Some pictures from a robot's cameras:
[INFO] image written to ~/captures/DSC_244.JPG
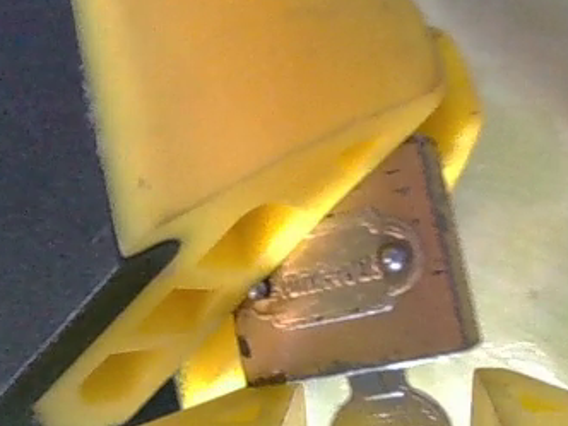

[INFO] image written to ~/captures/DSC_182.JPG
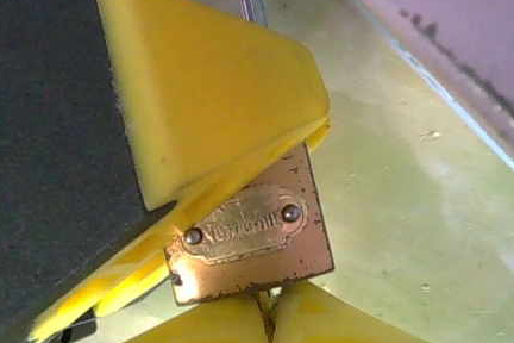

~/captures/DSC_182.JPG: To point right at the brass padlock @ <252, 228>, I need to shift zero centimetres to the left and two centimetres up.
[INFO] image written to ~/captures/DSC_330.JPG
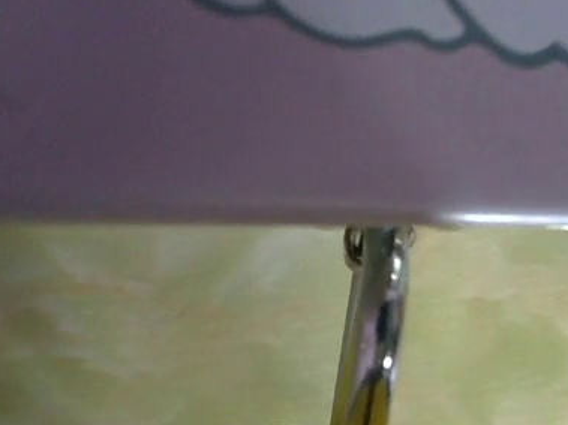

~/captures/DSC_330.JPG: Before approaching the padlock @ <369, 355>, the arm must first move zero centimetres to the right and three centimetres up.
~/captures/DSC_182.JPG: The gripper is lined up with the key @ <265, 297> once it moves zero centimetres to the left and one centimetre up.
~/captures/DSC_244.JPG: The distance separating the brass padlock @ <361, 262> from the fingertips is three centimetres.
